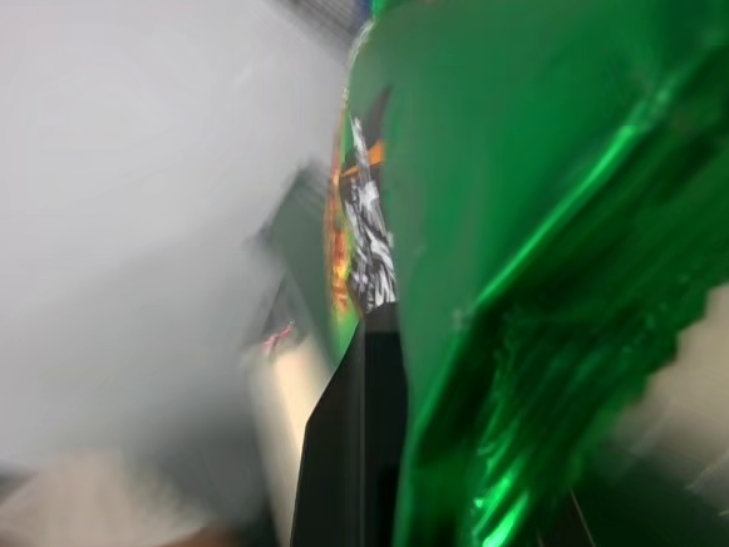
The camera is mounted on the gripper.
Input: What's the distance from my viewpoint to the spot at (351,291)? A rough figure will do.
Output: 119 mm.
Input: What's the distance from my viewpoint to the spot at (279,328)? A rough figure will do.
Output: 611 mm.
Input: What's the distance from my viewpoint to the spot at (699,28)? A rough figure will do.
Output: 74 mm.
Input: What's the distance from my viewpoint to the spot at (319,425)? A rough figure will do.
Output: 69 mm.
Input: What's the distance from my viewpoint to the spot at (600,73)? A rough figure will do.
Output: 75 mm.
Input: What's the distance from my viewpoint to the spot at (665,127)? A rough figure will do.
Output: 71 mm.
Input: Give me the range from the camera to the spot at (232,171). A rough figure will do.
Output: 821 mm.
